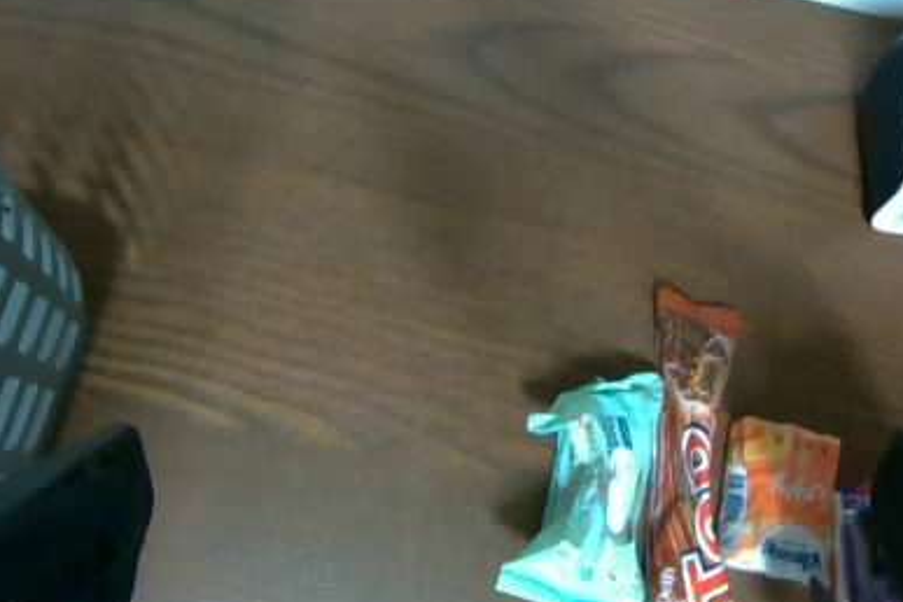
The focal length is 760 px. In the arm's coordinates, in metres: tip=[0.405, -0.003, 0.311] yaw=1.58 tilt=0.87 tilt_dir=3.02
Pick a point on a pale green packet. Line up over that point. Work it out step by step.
Pale green packet: pixel (575, 572)
Where the gripper would land: (409, 507)
Gap right in the image ≈ 0.076 m
Gap up in the image ≈ -0.029 m
Image right, in the arm's axes = (cos(yaw), sin(yaw)) = (cos(1.58), sin(1.58)) = (-0.009, 1.000)
Image up, in the arm's axes = (-sin(yaw), cos(yaw)) = (-1.000, -0.009)
Move = gap right × image right + gap up × image up = 0.076 × (-0.009, 1.000) + (-0.029) × (-1.000, -0.009) = (0.028, 0.076) m
Target = tip + move = (0.405, -0.003) + (0.028, 0.076) = (0.433, 0.073) m
Length of the move = √(0.028² + 0.076²) = 0.081 m
Already lined up (within 0.02 m)? 0.081 ≥ 0.02, so no
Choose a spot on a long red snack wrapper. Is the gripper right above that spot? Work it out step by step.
Long red snack wrapper: pixel (698, 327)
Where the gripper would land: (409, 507)
Gap right in the image ≈ 0.160 m
Gap up in the image ≈ 0.097 m
Image right, in the arm's axes = (cos(yaw), sin(yaw)) = (cos(1.58), sin(1.58)) = (-0.009, 1.000)
Image up, in the arm's axes = (-sin(yaw), cos(yaw)) = (-1.000, -0.009)
Move = gap right × image right + gap up × image up = 0.160 × (-0.009, 1.000) + 0.097 × (-1.000, -0.009) = (-0.098, 0.159) m
Target = tip + move = (0.405, -0.003) + (-0.098, 0.159) = (0.307, 0.156) m
Length of the move = √((-0.098)² + 0.159²) = 0.187 m
Lined up (within 0.02 m)? 0.187 ≥ 0.02, so no
